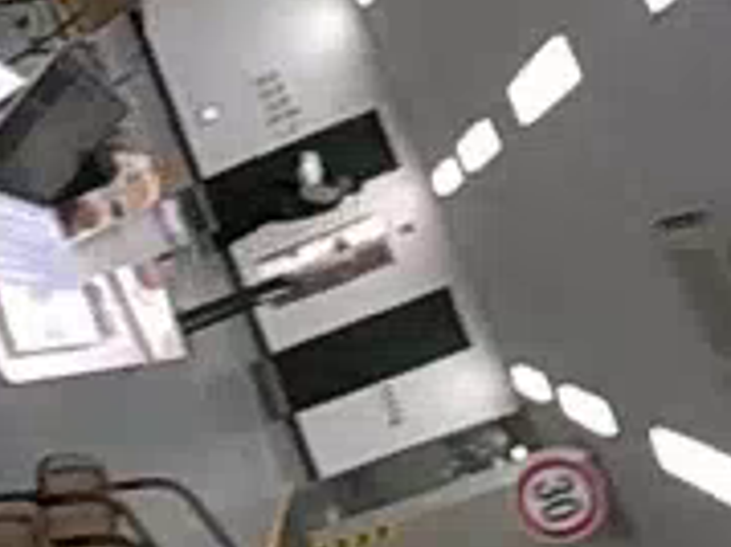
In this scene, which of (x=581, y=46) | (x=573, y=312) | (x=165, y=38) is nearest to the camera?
(x=581, y=46)

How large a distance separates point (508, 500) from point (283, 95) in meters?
4.426

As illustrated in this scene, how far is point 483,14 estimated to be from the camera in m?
6.052

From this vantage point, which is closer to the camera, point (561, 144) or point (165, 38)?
point (561, 144)

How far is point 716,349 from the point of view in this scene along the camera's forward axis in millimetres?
4468

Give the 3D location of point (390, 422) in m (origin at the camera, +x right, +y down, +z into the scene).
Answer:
(0.232, 1.700, 10.259)

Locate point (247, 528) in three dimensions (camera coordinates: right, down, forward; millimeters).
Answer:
(-823, 1747, 5996)

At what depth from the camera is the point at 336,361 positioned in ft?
33.268

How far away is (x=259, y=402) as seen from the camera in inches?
352.99

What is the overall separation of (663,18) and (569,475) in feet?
7.637

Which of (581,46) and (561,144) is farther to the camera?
(561,144)

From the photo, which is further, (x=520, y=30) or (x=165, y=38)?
(x=165, y=38)

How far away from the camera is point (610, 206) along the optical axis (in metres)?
5.347

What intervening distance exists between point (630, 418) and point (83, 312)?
5.723 m

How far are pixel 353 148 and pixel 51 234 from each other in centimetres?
807.9

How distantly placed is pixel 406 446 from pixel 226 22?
5.042m

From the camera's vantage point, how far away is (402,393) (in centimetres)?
1021.9

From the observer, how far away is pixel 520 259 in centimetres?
794.5

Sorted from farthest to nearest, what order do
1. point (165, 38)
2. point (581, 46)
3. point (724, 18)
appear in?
point (165, 38), point (581, 46), point (724, 18)

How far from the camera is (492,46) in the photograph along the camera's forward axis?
6.210 m

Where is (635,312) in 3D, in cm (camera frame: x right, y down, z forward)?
(158.2, 23.6, 565.8)

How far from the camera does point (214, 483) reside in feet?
18.158

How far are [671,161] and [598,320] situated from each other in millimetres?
2307
